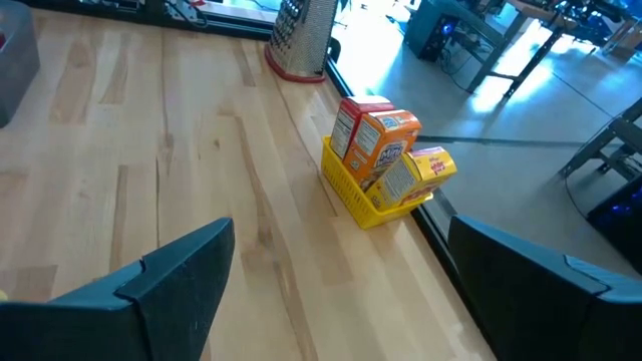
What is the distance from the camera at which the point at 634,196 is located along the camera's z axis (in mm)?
2015

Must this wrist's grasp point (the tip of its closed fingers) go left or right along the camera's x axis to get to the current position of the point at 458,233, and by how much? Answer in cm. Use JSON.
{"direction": "right", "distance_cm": 3.3}

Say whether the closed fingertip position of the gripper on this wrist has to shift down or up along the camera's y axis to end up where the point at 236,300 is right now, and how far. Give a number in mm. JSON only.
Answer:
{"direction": "down", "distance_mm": 111}

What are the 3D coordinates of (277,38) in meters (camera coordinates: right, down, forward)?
(-0.088, -0.297, 0.698)

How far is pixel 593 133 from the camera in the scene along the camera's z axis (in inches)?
128.82

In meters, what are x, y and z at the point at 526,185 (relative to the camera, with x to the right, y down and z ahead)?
(1.475, 0.054, 2.305)

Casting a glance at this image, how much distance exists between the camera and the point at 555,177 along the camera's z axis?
2.49m

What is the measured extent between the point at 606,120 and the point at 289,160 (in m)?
4.53

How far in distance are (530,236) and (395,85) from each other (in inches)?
60.89

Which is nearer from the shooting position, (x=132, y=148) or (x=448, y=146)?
(x=132, y=148)

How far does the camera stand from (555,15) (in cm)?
278.5

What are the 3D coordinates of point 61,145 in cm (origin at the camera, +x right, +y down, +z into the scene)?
(-32.5, -4.0, 40.9)

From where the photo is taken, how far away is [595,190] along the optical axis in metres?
2.52

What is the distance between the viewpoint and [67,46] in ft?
1.80

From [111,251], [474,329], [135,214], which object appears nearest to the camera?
[111,251]

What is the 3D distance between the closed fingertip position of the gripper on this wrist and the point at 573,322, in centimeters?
6.1

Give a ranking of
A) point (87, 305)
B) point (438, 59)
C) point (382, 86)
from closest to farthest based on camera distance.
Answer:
point (87, 305), point (382, 86), point (438, 59)

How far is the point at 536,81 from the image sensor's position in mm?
3866

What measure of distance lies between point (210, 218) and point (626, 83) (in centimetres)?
610.3

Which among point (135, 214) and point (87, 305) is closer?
point (87, 305)

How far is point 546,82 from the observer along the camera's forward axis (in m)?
3.93

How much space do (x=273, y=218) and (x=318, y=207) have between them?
2.75 inches

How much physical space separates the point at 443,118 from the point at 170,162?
8.350 feet

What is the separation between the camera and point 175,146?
0.47m

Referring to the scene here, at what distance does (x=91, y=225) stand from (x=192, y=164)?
0.462ft

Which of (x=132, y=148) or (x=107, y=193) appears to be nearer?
(x=107, y=193)

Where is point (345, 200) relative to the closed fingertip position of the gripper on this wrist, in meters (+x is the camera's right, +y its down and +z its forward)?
(0.029, 0.014, 0.365)
